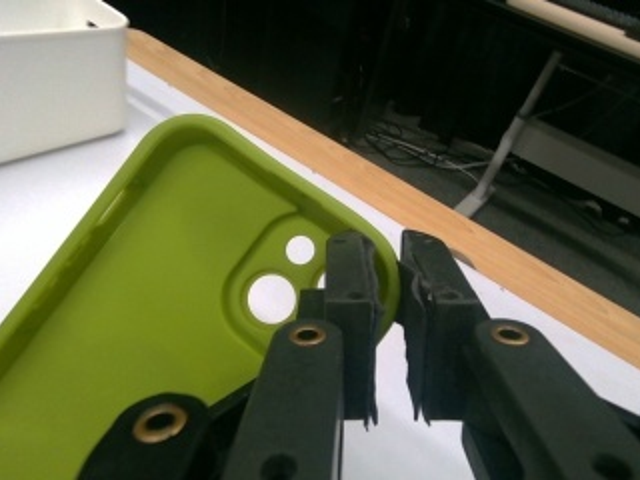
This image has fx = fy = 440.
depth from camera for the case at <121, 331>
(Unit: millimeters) Approx. 96 millimeters.
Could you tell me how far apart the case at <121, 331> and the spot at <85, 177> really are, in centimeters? Approx. 28.8 centimeters.
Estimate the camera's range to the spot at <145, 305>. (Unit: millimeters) Approx. 96 millimeters.
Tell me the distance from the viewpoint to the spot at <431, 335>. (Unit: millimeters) Approx. 73 millimeters.
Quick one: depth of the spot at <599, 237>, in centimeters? Approx. 172.0 centimeters.
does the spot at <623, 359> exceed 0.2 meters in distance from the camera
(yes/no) Yes.
